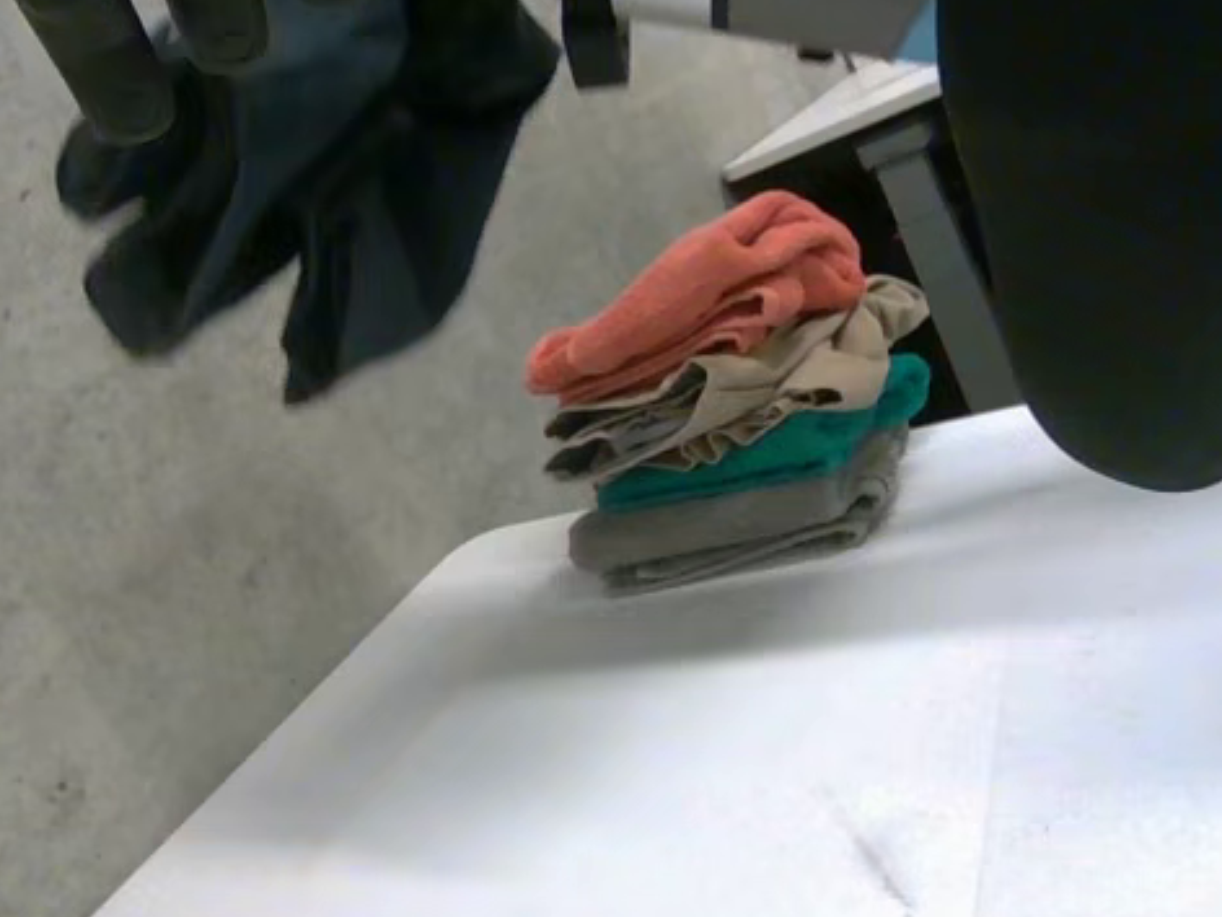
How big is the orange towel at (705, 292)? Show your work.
Physical size ≈ 23.6 cm
Endpoints: (529, 366), (847, 234)
Apparent size = √((847 − 529)² + (366 − 234)²) = 344 px
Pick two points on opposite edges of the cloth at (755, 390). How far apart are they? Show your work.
Physical size ≈ 27.9 cm
Endpoints: (556, 475), (925, 318)
Apparent size = √((925 − 556)² + (475 − 318)²) = 401 px
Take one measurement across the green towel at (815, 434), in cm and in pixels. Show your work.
Physical size ≈ 20.7 cm
Endpoints: (647, 507), (928, 386)
Apparent size = √((928 − 647)² + (507 − 386)²) = 306 px
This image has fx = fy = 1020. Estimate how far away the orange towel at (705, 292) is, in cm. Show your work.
Distance from the camera = focal length × physical size / apparent size = 1020 × 23.6 / 344 = 70.0 cm
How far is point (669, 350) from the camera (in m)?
0.643
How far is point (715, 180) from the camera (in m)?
1.769
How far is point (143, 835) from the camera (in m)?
0.682
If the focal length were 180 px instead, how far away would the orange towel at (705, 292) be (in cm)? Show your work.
Distance from the camera = focal length × physical size / apparent size = 180 × 23.6 / 344 = 12.3 cm
